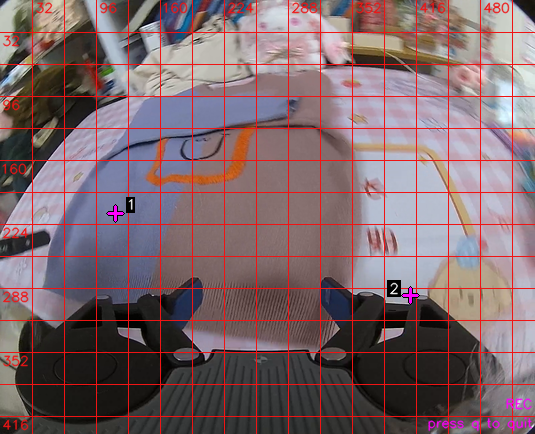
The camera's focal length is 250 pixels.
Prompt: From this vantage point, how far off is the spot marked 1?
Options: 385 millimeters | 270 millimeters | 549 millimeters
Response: 270 millimeters

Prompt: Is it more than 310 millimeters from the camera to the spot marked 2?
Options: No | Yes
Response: No

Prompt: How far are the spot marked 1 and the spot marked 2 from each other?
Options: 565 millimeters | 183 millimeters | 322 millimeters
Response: 322 millimeters

